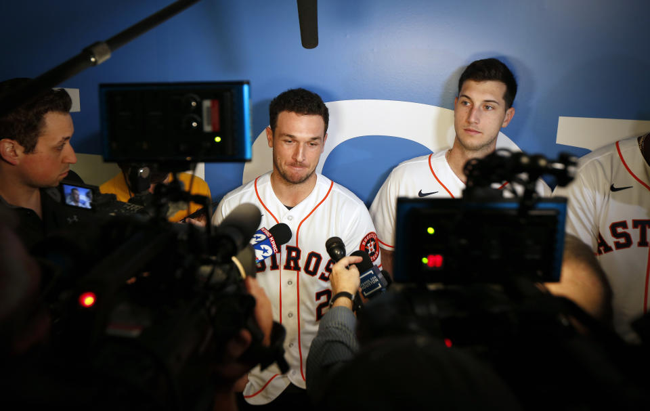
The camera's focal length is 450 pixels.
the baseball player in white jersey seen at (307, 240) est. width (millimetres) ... 454
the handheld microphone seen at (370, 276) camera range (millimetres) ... 1013
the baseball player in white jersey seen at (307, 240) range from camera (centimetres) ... 127.3
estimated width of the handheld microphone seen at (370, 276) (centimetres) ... 4.9
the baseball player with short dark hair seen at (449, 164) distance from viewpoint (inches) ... 52.0
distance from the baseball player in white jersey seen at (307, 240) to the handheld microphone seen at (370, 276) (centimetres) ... 30.6
